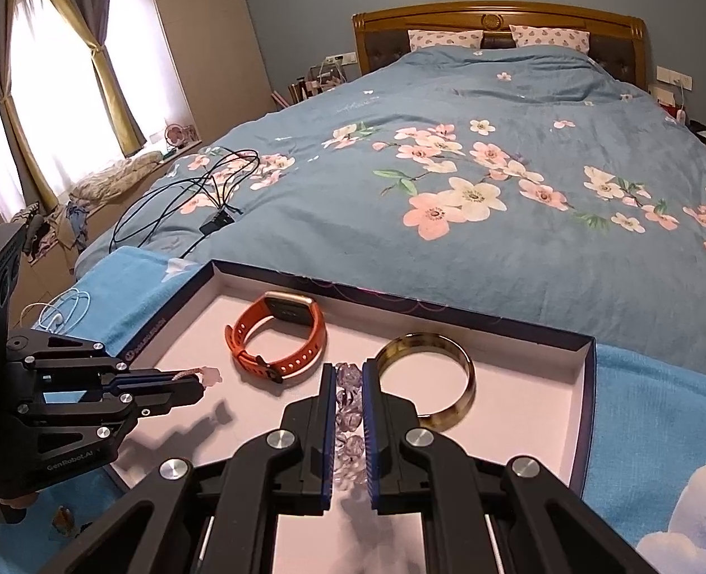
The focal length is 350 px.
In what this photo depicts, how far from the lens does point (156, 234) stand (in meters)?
0.685

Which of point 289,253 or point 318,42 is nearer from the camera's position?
point 289,253

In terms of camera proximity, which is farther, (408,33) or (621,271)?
(408,33)

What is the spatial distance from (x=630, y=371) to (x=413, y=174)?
16.00 inches

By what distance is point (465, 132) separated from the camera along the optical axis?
0.650m

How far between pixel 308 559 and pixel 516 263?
1.113 ft

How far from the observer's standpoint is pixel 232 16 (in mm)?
1953

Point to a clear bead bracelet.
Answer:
(349,407)

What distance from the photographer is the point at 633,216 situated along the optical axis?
0.408 metres

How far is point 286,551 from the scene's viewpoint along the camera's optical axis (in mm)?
132

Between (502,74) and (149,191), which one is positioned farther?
(502,74)

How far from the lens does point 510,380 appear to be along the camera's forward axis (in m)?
0.182

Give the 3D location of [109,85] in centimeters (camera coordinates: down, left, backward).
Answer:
(-140.6, 167.5, -162.9)

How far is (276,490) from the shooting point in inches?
2.51

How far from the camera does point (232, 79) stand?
7.199ft

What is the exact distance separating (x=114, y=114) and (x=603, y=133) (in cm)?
270.7

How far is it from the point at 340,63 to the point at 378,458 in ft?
8.545

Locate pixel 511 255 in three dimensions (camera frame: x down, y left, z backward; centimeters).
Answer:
(-3.6, -17.9, -36.0)
